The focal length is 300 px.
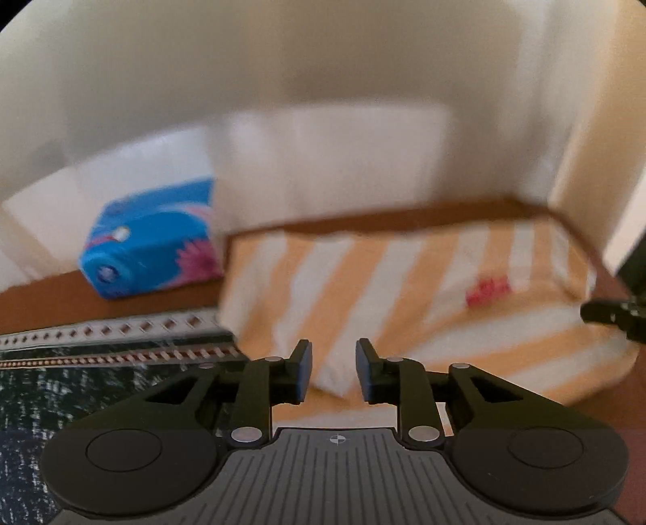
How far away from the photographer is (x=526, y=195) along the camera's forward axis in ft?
1.294

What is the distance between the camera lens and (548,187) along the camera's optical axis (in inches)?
15.41

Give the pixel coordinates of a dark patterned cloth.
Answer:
[81, 384]

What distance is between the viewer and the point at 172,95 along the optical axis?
0.682 ft

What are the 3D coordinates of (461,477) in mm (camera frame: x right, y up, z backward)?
(25, -40, -45)

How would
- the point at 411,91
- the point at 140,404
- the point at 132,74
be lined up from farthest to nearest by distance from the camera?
the point at 411,91
the point at 132,74
the point at 140,404

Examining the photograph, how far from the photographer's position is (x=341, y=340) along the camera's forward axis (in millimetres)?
201

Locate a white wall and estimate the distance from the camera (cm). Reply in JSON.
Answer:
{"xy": [323, 162], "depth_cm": 30.7}

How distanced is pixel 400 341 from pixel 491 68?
0.307 m

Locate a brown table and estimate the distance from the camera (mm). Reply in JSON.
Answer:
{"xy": [124, 307], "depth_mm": 235}

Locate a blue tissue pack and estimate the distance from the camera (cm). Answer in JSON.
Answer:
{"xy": [154, 238], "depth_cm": 21.7}

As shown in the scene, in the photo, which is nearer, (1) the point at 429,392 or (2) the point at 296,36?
(1) the point at 429,392

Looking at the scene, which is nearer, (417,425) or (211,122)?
(417,425)

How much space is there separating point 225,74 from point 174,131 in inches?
2.88

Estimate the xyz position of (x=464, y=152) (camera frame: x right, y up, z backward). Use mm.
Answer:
(163, 152, -330)

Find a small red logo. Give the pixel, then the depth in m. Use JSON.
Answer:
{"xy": [487, 291], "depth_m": 0.213}

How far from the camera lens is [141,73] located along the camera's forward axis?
0.180m

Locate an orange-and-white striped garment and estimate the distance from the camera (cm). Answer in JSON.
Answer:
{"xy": [404, 291], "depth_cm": 21.5}

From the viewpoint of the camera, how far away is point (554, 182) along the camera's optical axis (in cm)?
38.2

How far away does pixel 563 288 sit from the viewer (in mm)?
224

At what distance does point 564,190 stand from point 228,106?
494 mm

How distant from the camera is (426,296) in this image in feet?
0.699

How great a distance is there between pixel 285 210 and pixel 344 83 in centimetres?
15.7
